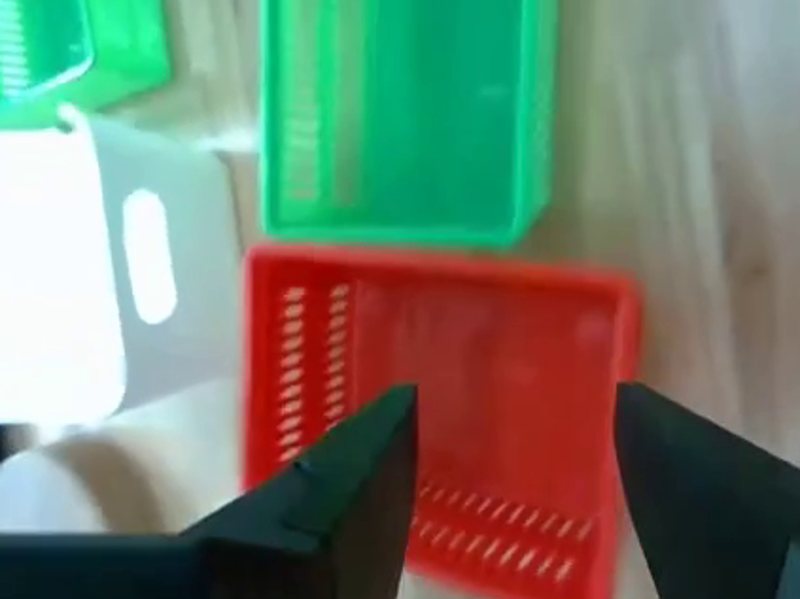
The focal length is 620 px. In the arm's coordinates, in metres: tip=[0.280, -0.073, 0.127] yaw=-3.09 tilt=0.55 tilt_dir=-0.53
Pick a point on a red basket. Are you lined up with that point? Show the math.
Red basket: at (509, 333)
Spot straight below the gripper: (669, 334)
Error right in the picture ≈ -0.068 m
Error up in the picture ≈ -0.002 m
Picture right, in the arm's axes = (cos(yaw), sin(yaw)) = (cos(-3.09), sin(-3.09)) = (-0.999, -0.052)
Picture up, in the arm's axes = (-sin(yaw), cos(yaw)) = (0.052, -0.999)
Move = error right × picture right + error up × picture up = -0.068 × (-0.999, -0.052) + (-0.002) × (0.052, -0.999) = (0.068, 0.006) m
Target = tip + move = (0.280, -0.073) + (0.068, 0.006) = (0.348, -0.067) m
Distance to move = √(0.068² + 0.006²) = 0.068 m
Lined up (within 0.02 m)? 0.068 ≥ 0.02, so no
